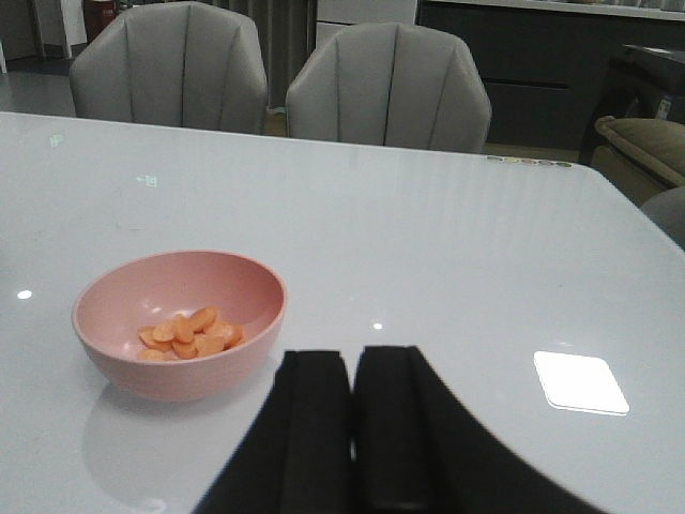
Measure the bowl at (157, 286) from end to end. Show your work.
Physical span: about 12.9 cm
Edge pixels: (73, 326), (279, 326)
Span in the image = 279 - 73 = 206 px
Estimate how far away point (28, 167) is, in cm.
72.4
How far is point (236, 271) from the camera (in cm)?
41.7
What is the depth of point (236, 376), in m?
0.33
